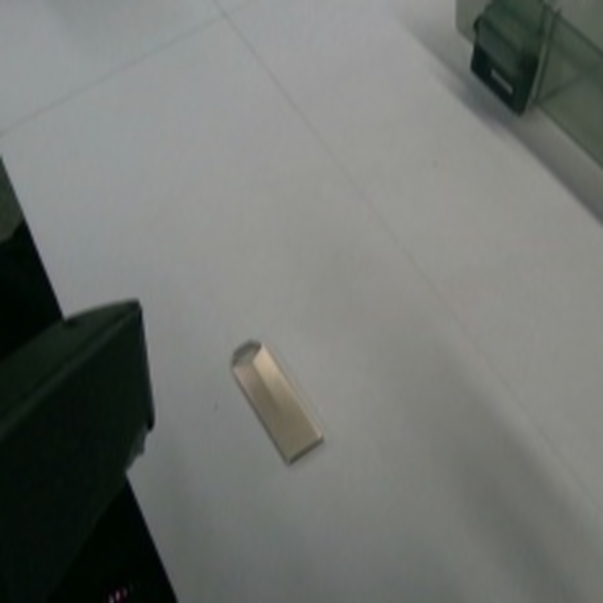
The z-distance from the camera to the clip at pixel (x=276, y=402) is 0.170 m.
